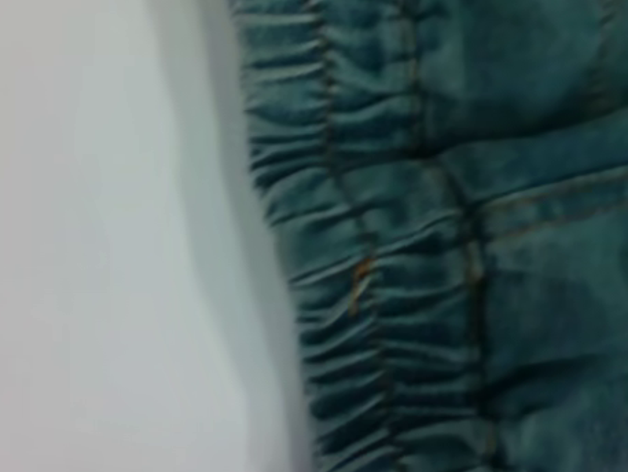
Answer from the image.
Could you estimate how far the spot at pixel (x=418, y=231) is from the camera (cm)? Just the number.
18.9
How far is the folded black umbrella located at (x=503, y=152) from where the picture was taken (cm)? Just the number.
Not in this picture
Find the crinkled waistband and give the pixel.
(x=360, y=289)
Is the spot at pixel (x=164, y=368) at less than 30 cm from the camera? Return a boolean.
True
